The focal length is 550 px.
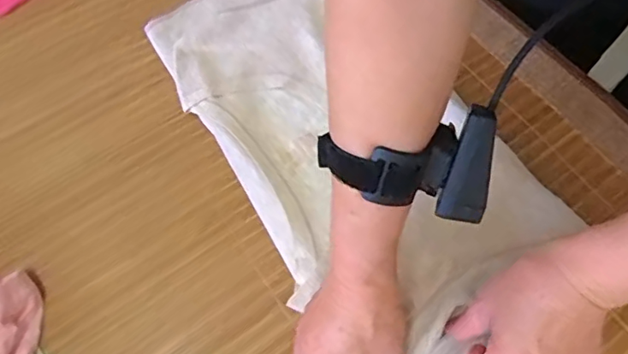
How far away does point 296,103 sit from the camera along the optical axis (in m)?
0.533

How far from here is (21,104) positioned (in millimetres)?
572

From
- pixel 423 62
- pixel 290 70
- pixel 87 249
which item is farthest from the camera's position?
pixel 290 70

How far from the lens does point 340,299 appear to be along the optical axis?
0.363m

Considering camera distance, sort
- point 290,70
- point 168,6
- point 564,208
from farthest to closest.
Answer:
point 168,6 > point 290,70 > point 564,208

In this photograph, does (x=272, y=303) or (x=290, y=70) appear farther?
(x=290, y=70)

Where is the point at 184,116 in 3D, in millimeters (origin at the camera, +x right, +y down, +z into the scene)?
(-126, -60, 545)

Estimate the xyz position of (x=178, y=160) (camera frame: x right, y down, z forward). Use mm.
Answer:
(-126, -16, 525)

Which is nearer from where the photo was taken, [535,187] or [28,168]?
[535,187]

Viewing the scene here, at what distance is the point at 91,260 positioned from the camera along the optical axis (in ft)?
1.617

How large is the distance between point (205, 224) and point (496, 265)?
247mm

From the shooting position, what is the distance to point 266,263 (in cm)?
47.5

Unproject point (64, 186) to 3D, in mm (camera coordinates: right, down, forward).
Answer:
(-228, 8, 522)

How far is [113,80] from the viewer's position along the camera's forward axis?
0.569 meters

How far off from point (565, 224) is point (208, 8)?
1.325 ft

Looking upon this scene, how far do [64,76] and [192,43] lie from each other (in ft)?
0.458

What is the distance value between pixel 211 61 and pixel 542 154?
33.2 centimetres

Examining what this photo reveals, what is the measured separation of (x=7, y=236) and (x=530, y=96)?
1.635ft

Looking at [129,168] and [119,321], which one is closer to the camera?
[119,321]

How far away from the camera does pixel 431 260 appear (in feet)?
1.498

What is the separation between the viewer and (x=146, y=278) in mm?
482

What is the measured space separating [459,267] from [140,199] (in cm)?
28.6

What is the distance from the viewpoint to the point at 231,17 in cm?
57.1
